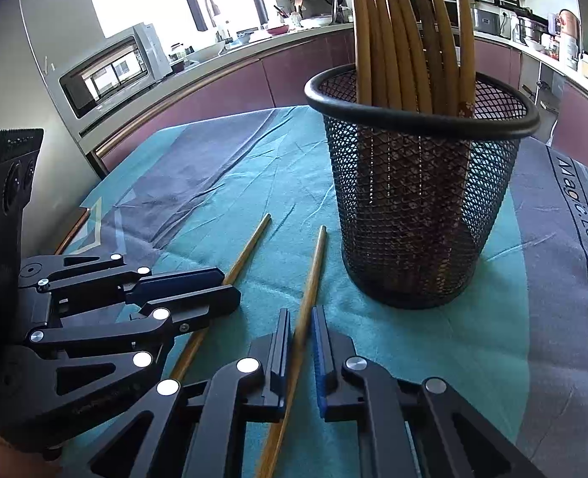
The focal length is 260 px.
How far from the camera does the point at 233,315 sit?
127 mm

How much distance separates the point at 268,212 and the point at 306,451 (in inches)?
5.64

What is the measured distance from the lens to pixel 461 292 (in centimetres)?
10.4

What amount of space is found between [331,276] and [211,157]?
0.197 m

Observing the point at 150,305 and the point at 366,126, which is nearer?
the point at 366,126

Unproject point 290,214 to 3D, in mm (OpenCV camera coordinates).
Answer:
(-2, -16, 168)

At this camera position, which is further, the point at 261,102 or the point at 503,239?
the point at 261,102

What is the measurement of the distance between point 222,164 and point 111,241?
0.450ft

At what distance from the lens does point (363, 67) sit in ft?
0.287

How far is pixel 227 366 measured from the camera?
69mm

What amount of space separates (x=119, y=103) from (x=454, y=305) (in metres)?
0.875

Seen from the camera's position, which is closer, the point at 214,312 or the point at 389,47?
the point at 389,47

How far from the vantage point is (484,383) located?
0.073m

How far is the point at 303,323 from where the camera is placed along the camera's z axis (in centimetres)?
11.2

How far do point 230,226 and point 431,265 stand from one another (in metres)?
0.131

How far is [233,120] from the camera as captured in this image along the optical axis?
0.993ft

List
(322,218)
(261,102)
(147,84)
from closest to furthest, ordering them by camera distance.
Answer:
(322,218) < (147,84) < (261,102)

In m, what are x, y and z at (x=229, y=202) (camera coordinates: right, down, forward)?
(-0.049, -0.028, 0.194)

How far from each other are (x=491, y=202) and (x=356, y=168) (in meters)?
0.049

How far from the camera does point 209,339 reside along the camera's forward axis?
12.0 cm

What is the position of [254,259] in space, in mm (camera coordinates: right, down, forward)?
(-23, 12, 150)

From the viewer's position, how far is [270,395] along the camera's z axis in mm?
62

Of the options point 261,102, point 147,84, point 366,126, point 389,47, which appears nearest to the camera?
point 366,126
